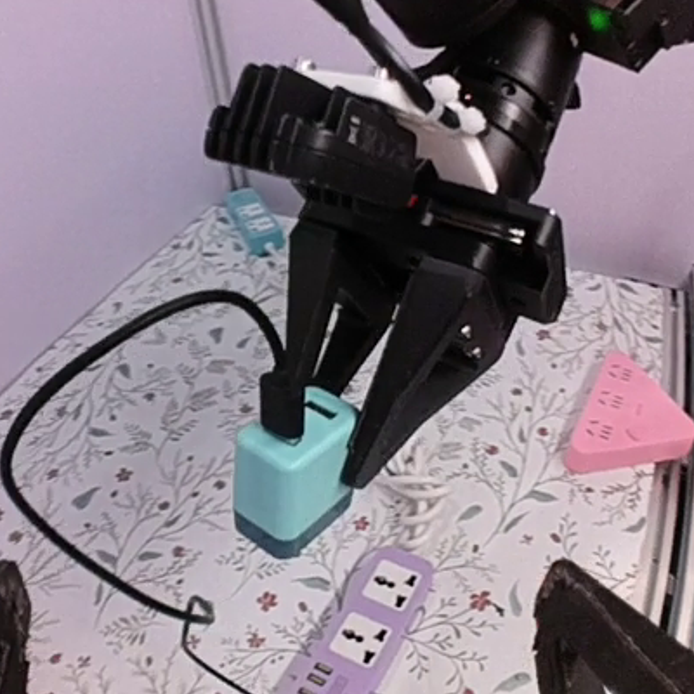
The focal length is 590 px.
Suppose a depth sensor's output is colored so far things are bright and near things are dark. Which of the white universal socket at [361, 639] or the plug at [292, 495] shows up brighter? the white universal socket
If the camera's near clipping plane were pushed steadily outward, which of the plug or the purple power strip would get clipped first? the plug
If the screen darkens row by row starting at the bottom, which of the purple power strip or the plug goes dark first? the purple power strip
